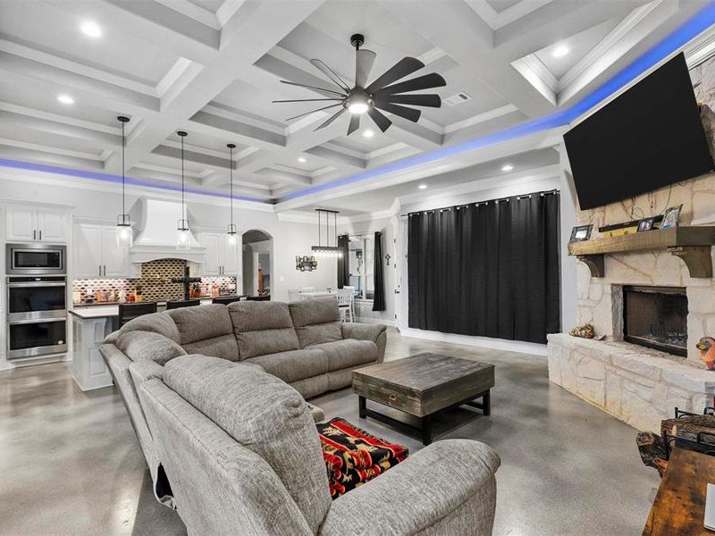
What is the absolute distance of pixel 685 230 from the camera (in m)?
2.90

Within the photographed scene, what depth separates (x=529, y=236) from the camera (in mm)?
5826

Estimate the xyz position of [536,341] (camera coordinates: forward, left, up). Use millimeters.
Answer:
(5795, -2583, -1069)

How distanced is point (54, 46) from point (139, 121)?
1.37 m

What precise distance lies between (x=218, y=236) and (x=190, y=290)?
1180mm

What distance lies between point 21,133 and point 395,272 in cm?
675

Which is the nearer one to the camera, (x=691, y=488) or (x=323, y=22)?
(x=691, y=488)

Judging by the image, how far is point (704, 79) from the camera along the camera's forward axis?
9.89ft

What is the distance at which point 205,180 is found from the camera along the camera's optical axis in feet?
23.3

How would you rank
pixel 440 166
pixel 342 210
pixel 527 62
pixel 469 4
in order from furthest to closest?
pixel 342 210 > pixel 440 166 > pixel 527 62 > pixel 469 4

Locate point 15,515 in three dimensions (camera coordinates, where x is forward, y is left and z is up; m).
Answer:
(2.05, 1.86, -1.35)

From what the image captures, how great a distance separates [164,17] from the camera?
102 inches

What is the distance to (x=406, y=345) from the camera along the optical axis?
6.73m

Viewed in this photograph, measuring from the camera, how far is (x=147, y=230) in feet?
20.6

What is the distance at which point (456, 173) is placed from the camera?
5776mm

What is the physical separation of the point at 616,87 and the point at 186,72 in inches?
154

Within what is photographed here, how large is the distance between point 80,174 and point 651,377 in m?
7.59

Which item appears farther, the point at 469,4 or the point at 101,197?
the point at 101,197

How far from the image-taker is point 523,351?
238 inches

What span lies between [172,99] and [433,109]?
9.02 feet

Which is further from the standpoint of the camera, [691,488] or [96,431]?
[96,431]

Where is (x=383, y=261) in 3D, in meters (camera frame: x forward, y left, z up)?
(9.20, -0.60, 0.16)

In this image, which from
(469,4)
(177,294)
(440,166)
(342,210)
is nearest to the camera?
(469,4)
